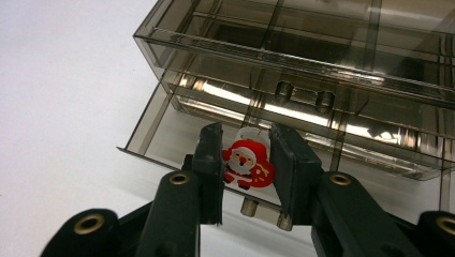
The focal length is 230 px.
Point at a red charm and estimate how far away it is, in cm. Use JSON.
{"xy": [250, 168], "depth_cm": 9.1}
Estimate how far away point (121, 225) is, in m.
0.063
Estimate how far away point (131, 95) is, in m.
0.260
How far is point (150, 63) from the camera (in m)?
0.177
